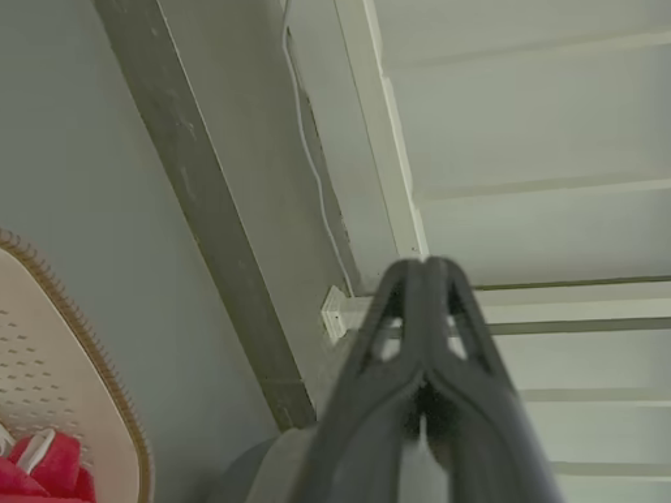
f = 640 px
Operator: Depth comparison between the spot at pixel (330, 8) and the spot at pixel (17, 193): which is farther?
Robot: spot at pixel (330, 8)
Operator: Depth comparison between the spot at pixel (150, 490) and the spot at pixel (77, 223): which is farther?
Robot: spot at pixel (77, 223)
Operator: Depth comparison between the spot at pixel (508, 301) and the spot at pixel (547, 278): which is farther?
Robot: spot at pixel (547, 278)
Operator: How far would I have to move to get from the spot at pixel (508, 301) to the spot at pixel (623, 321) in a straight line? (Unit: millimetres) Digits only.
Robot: 324
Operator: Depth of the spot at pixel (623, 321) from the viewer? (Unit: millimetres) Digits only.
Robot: 1139
